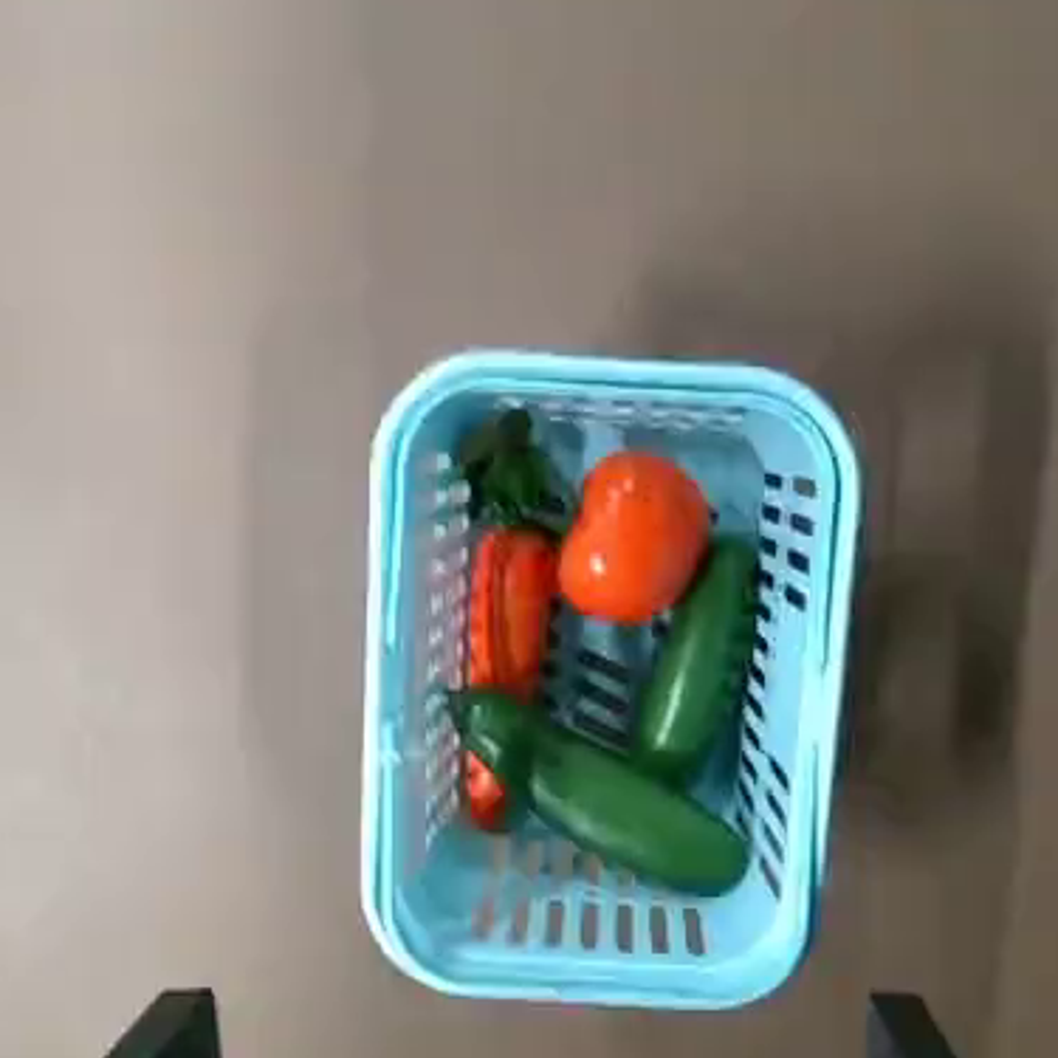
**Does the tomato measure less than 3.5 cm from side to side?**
no

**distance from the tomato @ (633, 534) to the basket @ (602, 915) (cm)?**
Just about 18.6 cm.

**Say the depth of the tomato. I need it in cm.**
51.8 cm or so.

